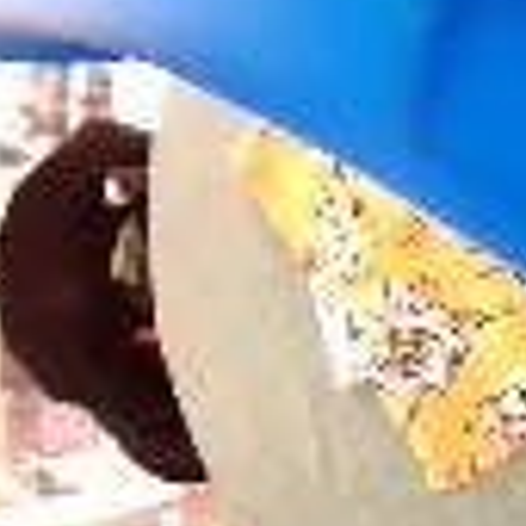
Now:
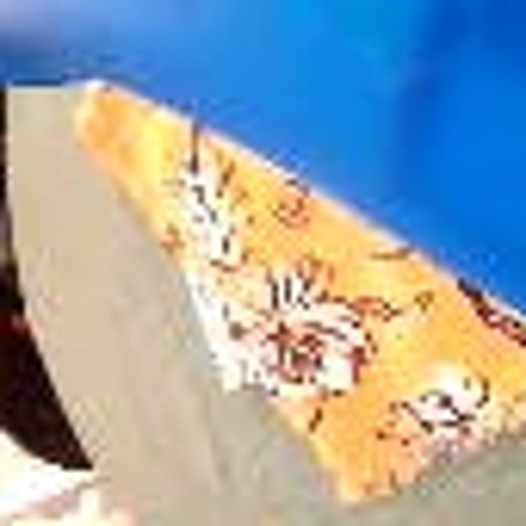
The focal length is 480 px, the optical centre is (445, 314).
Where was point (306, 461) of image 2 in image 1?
[400, 451]
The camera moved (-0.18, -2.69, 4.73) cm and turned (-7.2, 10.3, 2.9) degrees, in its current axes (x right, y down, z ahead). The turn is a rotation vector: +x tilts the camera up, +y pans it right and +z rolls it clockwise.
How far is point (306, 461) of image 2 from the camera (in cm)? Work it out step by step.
Same point in image 1: (400, 451)
Lens distortion: too large to triangulate
Estimated depth ≈ 25.9 cm
